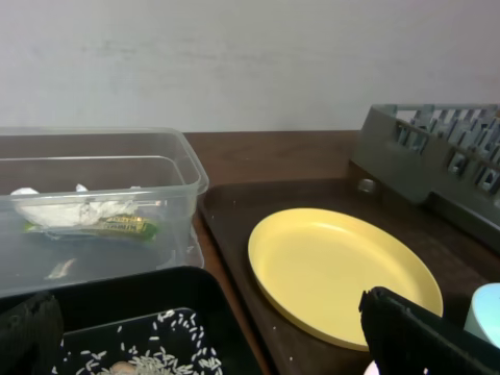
### In which direction and by how much should the end effector translate sideways to align with the pale-yellow plate at (323, 255)?
About 0.125 m to the right.

### Estimate how much forward motion is left before the fingertips draw even with the pale-yellow plate at (323, 255).
0.228 m or so.

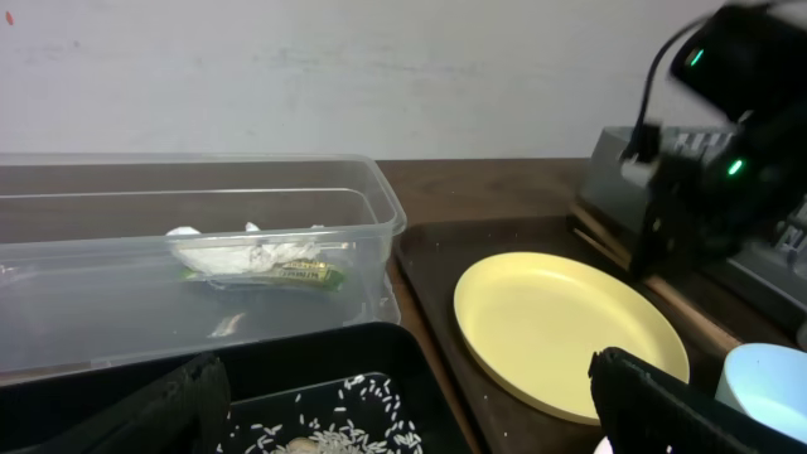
### In which direction and by how much should the end effector translate sideways to align with the pale-yellow plate at (545, 309)?
About 0.125 m to the right.

### Estimate how much forward motion is left before the fingertips draw even with the pale-yellow plate at (545, 309).
0.228 m or so.

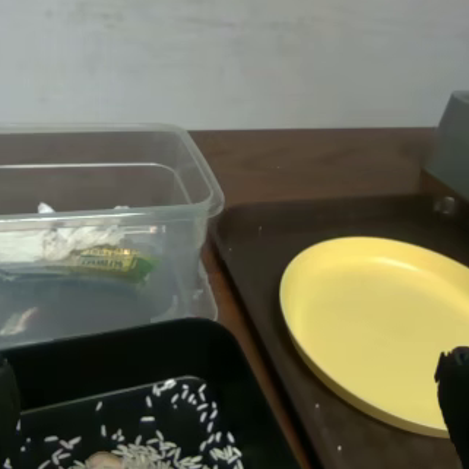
### In which direction and by how much should the end effector translate sideways to align with the pale-yellow plate at (387, 304)?
About 0.127 m to the right.

### Estimate how much forward motion is left before the fingertips draw even with the pale-yellow plate at (387, 304).
0.228 m or so.

